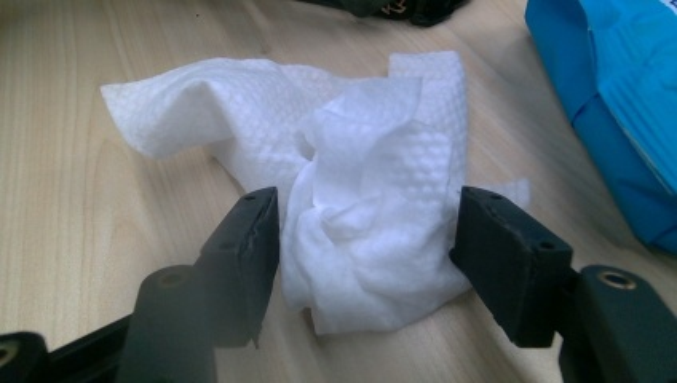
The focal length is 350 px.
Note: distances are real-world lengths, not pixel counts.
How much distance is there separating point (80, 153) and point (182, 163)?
4.9 cm

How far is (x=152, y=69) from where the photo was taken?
171 mm

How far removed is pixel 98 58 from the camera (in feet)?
0.593

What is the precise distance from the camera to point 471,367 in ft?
0.303

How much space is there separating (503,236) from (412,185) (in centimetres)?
2.5

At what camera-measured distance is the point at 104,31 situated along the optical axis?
0.633ft

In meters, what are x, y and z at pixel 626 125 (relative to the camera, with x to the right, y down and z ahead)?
(0.073, -0.017, 0.087)

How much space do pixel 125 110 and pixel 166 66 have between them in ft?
0.275

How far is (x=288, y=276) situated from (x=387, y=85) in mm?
62

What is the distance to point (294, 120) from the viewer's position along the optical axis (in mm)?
105

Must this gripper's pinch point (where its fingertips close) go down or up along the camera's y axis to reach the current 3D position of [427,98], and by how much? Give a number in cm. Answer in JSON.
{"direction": "up", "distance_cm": 3.7}

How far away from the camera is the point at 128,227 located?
126 mm

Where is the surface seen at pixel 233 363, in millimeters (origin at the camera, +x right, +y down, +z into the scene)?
(-30, 49, 99)

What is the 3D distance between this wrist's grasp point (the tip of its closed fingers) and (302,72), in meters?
0.055

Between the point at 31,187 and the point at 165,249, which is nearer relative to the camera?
the point at 165,249

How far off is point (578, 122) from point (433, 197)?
69mm

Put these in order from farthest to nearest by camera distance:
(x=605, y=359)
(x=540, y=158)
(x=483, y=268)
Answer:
(x=540, y=158), (x=483, y=268), (x=605, y=359)

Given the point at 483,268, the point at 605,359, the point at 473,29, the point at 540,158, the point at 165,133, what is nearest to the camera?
the point at 605,359

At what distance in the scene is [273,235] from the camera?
8.7 centimetres

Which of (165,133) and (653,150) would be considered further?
(165,133)

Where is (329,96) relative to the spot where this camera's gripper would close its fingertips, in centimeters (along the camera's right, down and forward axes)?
(-1.2, -3.9, 0.7)

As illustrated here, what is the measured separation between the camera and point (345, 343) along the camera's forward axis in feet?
0.323

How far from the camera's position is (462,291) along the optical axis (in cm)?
9.4

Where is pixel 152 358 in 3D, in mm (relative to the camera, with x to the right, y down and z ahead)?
(-25, 23, 47)

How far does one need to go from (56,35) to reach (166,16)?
0.064m

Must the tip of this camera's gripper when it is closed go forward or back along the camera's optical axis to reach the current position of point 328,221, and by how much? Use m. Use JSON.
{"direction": "back", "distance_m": 0.029}

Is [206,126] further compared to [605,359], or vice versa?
[206,126]
